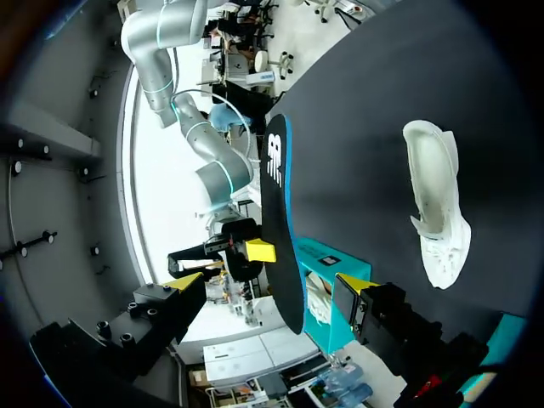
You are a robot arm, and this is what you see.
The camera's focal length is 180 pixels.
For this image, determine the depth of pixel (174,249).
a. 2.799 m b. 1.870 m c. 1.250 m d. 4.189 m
a
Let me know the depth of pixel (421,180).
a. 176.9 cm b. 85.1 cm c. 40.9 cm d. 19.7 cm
d
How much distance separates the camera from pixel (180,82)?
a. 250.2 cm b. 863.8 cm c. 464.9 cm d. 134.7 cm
a
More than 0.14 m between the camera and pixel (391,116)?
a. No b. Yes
b
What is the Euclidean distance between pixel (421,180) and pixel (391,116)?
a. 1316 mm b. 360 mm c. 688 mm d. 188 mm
d
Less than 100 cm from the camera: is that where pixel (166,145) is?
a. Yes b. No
b
